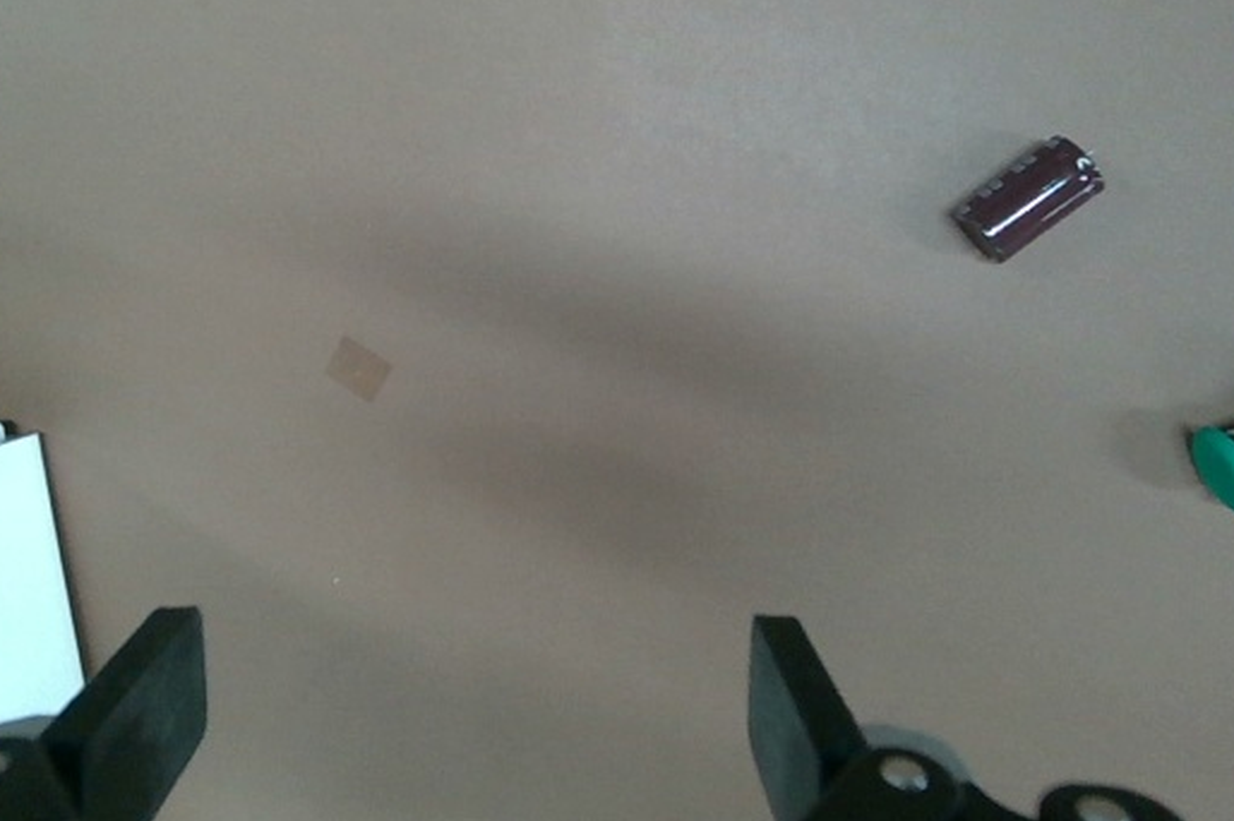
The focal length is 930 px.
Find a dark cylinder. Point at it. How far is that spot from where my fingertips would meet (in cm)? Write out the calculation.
Where the fingertips would meet: pixel (485, 634), depth ~ 16.4 cm
Dark cylinder: pixel (1026, 200), depth ~ 38.0 cm
Forward = object depth - fingertip depth = 38.0 - 16.4 = 21.6 cm
Right of the fingertips ~ 20.8 cm
Down from the fingertips ~ -9.9 cm
Distance = sqrt(forward**2 + right**2 + down**2) = sqrt(21.6**2 + 20.8**2 + (-9.9)**2) = 31.6 cm
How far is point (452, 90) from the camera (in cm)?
44.9
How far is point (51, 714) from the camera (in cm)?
49.4
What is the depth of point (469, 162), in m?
0.45
